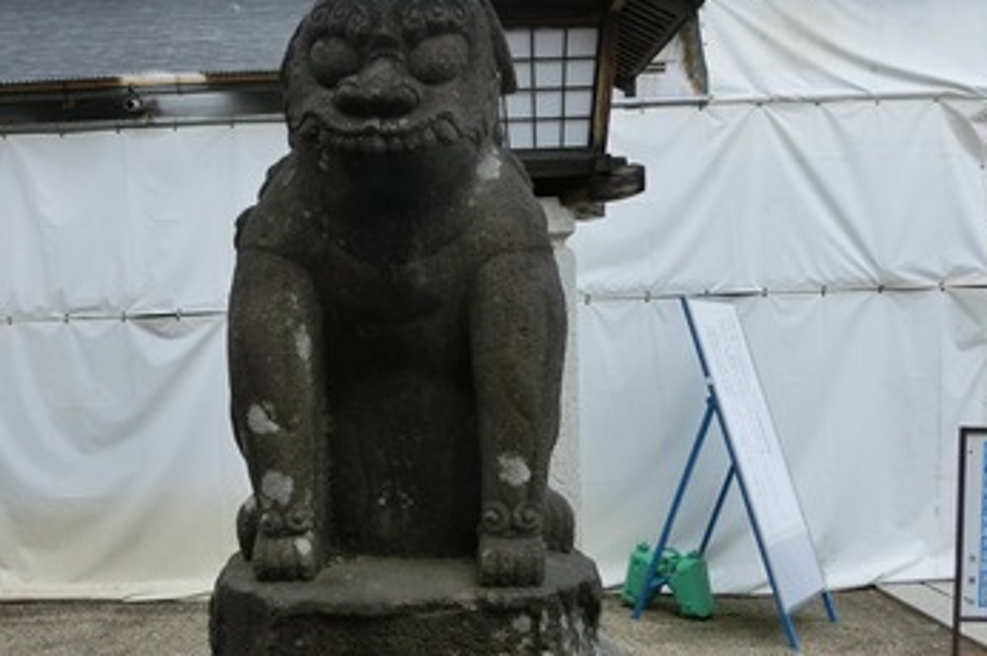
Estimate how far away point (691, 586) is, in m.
4.484
